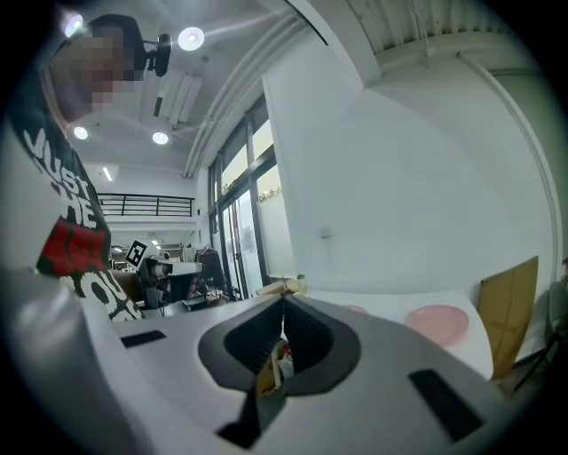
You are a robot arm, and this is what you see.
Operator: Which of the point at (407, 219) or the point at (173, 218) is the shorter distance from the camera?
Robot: the point at (407, 219)
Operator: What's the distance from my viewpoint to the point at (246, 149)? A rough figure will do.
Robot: 2.6m
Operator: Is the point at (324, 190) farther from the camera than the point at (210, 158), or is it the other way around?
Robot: the point at (210, 158)
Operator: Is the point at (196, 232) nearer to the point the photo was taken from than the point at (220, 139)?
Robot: no
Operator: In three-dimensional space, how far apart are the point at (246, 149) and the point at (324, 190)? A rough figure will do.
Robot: 2.3m
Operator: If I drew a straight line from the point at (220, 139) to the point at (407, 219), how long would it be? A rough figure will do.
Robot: 4.7m
